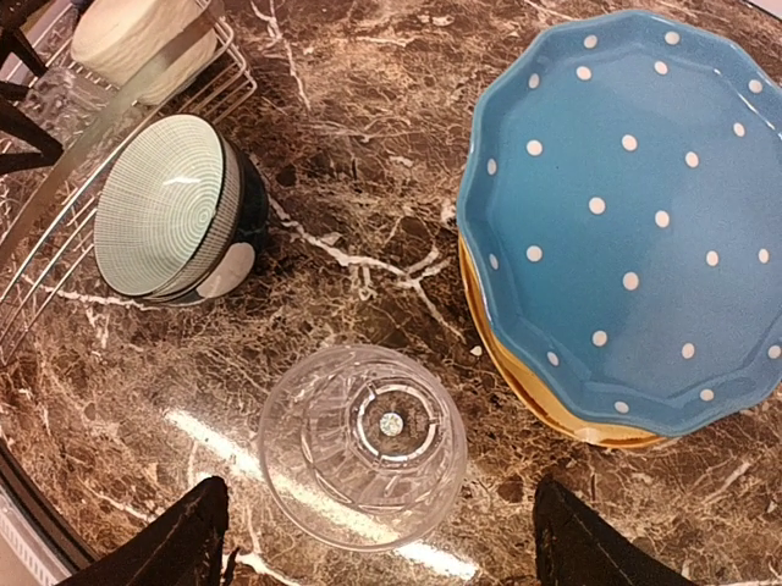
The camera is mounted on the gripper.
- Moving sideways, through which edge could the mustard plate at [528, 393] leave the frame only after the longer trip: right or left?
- left
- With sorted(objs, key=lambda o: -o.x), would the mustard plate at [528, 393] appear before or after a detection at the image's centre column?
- before
